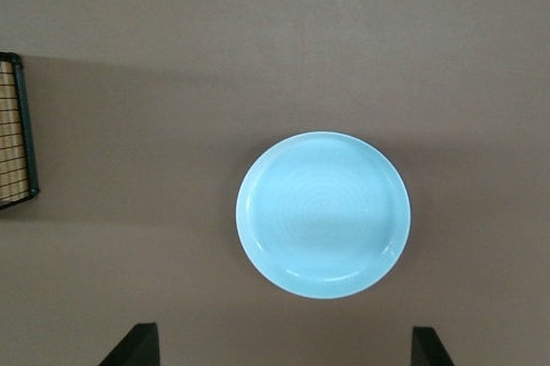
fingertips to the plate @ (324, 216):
306 millimeters
